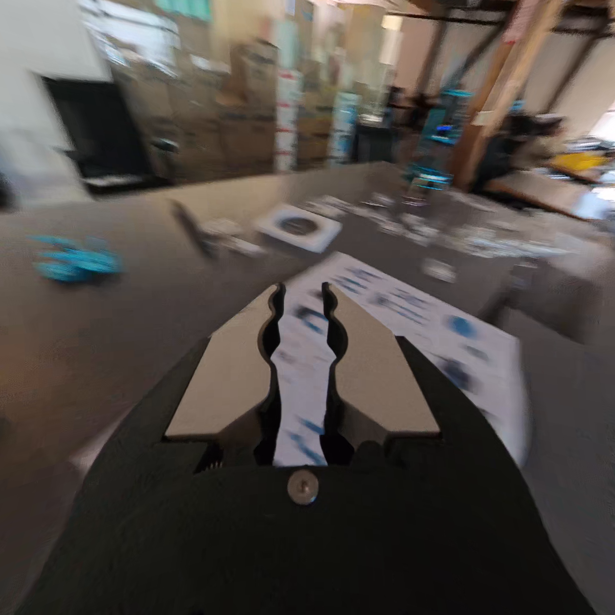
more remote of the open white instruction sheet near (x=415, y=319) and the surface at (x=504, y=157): the surface at (x=504, y=157)
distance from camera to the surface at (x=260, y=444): 0.218 m
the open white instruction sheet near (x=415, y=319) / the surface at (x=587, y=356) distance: 0.250 m
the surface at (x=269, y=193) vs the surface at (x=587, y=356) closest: the surface at (x=587, y=356)
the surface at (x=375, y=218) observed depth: 0.584 m
